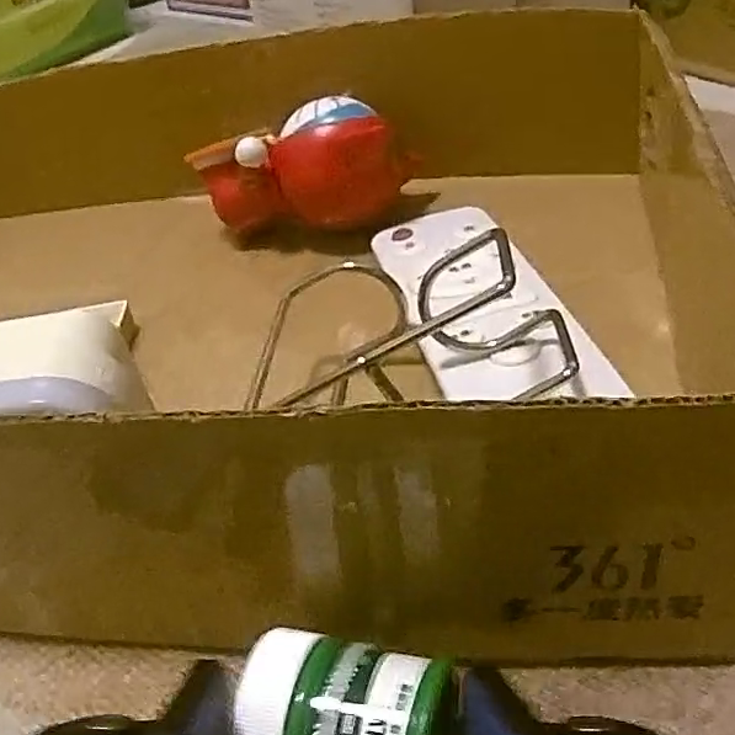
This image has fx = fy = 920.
Prompt: which way does the red toy need to move to get to the cardboard box at (579, 531)? left or right?
Response: Right

Prompt: Toward the red toy, does the cardboard box at (579, 531) need to move up or down in the image?
Response: Up

Prompt: Direction check: does moving the small green lip salve jar to the cardboard box at (579, 531) mean going left or right in the image?
Response: Right

Prompt: If the small green lip salve jar were slid to the red toy, which way would it move in the image, down or up?
Response: Up

Prompt: The small green lip salve jar is where the red toy needs to go. Does it have to move closer to the camera or farther from the camera?
Response: Closer

Prompt: In comparison to the red toy, how is the cardboard box at (579, 531) placed relative to the camera: farther or closer?
Response: Closer

